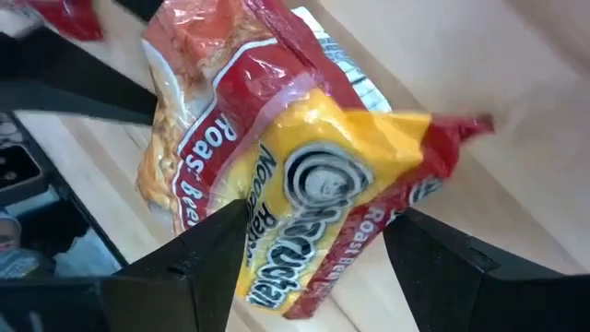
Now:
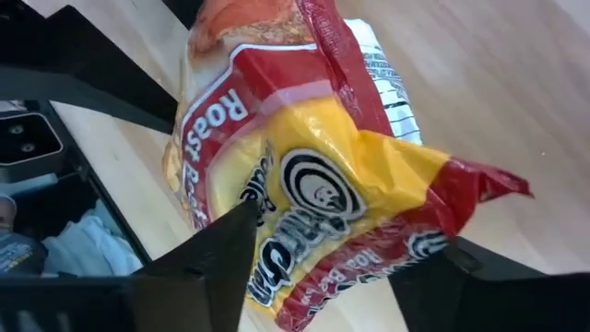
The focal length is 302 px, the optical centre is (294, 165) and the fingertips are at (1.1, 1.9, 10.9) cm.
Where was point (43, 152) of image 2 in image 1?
[24, 178]
